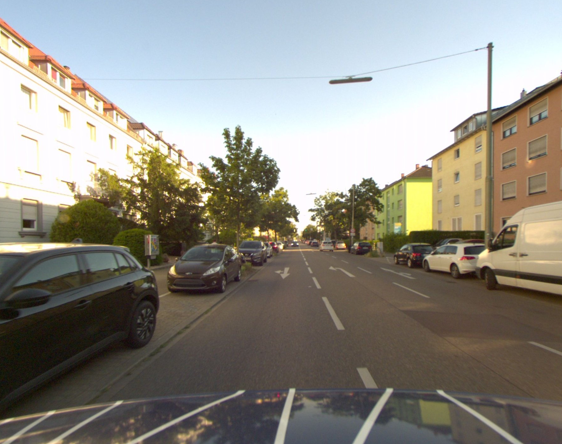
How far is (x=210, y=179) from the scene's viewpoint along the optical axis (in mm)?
13254

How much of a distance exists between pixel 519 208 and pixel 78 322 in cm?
2977

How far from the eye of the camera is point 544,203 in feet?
68.0

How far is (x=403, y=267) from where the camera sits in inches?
692

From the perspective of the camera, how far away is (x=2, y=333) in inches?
89.7

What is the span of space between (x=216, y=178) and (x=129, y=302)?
1043 cm

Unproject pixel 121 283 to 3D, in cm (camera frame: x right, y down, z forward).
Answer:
(-218, 86, 399)

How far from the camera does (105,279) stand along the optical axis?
3806 millimetres

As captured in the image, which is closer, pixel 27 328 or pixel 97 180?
pixel 27 328

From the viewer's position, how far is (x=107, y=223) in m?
17.0

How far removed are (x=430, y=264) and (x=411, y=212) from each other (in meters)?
36.3

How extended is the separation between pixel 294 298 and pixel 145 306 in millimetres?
4842

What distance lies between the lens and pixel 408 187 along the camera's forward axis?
155 ft

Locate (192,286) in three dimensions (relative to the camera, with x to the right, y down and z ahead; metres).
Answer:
(-2.43, 1.83, 8.01)

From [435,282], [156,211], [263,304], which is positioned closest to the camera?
[263,304]

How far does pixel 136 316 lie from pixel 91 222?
14587 mm

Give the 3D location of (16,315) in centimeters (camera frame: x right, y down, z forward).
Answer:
(-210, 75, 233)

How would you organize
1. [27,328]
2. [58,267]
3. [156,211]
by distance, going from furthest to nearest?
[156,211], [58,267], [27,328]

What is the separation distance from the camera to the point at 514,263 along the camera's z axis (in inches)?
313

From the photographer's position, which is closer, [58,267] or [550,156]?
[58,267]

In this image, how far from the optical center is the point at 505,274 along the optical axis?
8216 millimetres

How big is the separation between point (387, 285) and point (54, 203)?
19480 millimetres
